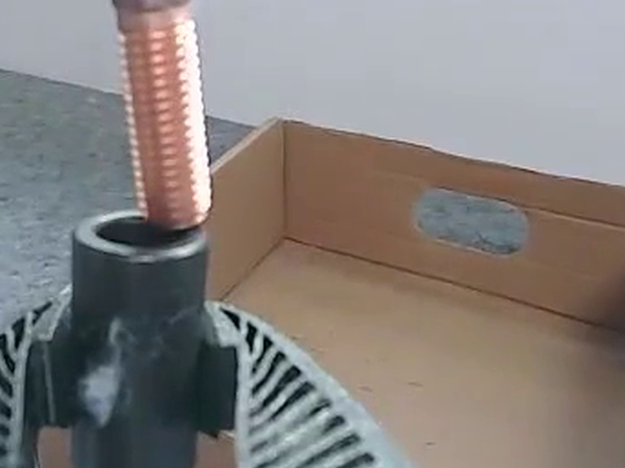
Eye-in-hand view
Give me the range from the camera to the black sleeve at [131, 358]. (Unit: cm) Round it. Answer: Roughly 11 cm.
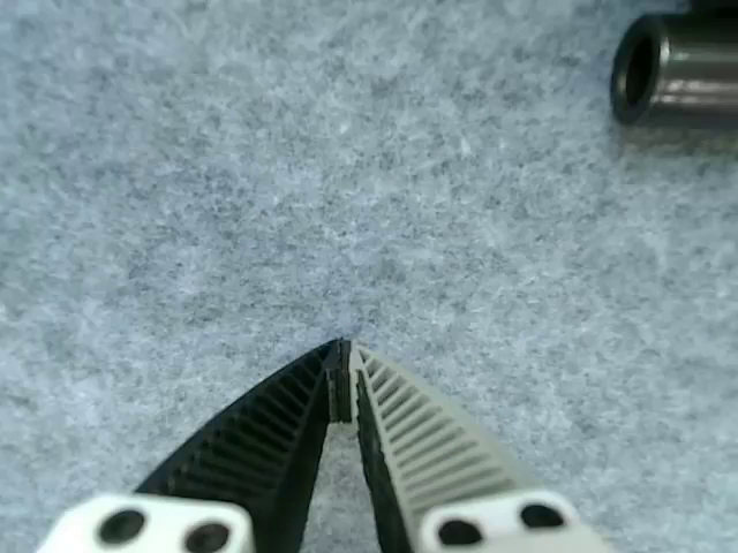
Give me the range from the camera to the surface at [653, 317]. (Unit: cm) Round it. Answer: Roughly 13 cm.
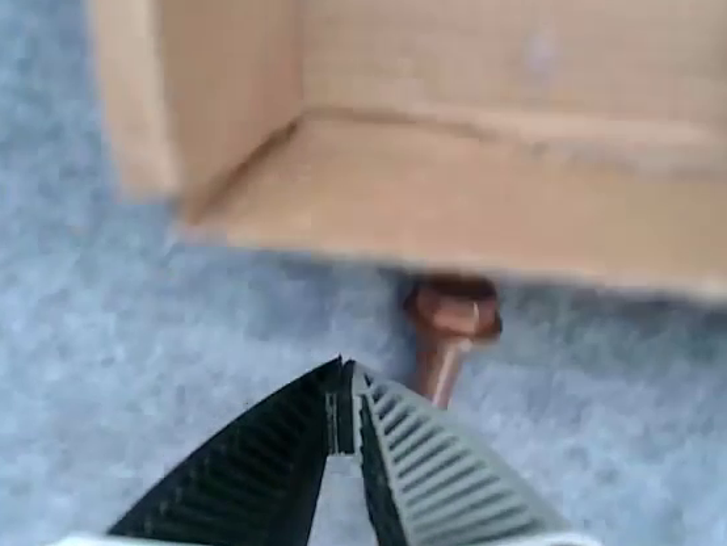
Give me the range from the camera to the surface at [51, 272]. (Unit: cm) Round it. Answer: Roughly 12 cm.
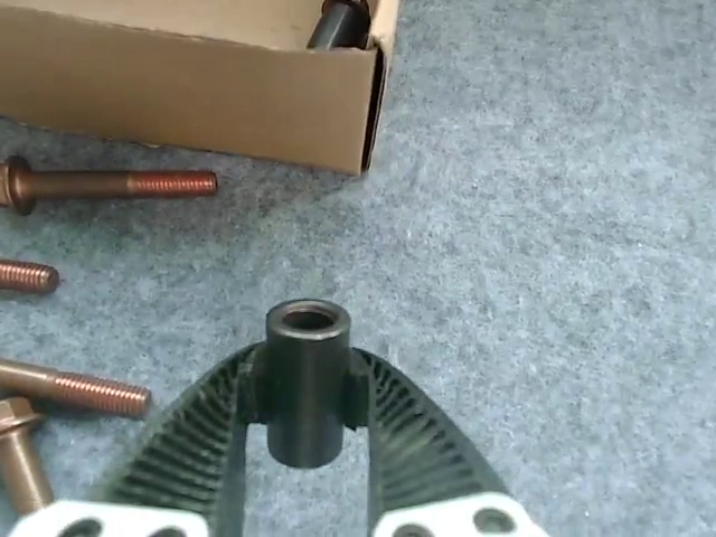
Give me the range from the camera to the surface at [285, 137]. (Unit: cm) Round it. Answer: Roughly 17 cm.
